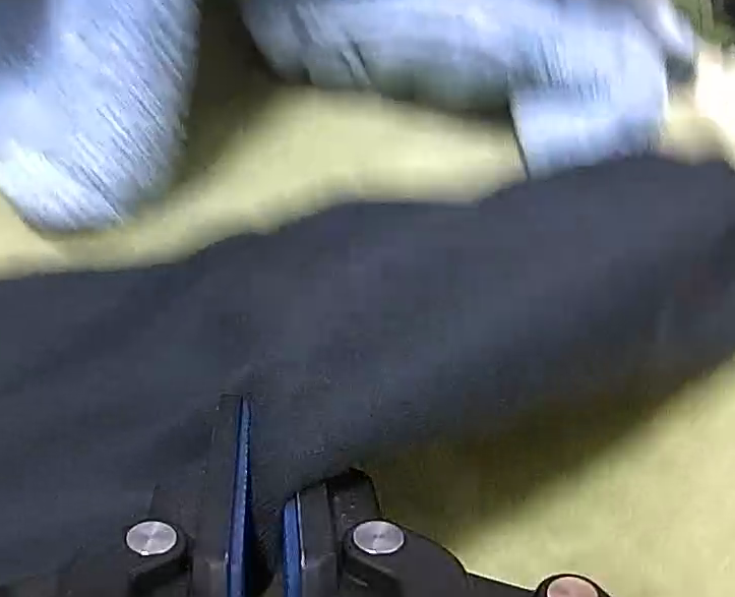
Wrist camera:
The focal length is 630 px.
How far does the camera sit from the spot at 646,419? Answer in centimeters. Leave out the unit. 18.8
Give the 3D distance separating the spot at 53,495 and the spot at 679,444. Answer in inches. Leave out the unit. 7.6
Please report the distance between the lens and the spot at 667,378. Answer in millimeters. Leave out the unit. 198
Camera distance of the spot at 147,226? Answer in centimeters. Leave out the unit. 26.3
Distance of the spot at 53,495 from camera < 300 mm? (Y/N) Y
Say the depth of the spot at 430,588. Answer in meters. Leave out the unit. 0.075
